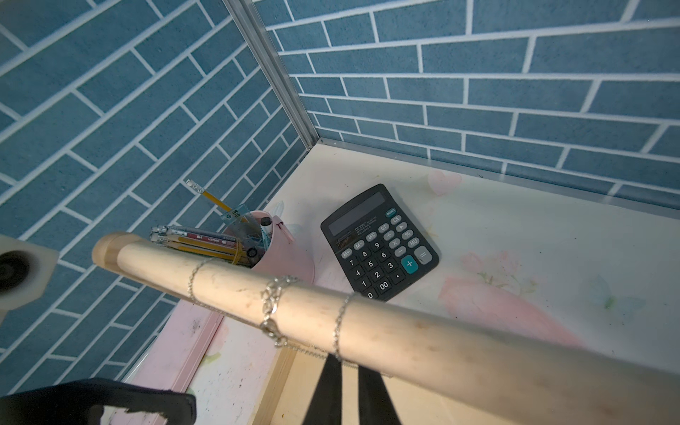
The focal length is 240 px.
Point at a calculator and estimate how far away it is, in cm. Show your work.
Location: (386, 255)
Edge pixels: (347, 202), (406, 287)
Size in the image = √((406 − 347)² + (287 − 202)²) = 103 px
Real size ≈ 14.7 cm
Depth = focal length × real size / size in the image = 240 × 14.7 / 103 = 34.3 cm
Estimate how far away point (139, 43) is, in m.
0.341
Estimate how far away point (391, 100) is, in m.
0.400
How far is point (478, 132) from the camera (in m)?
0.353
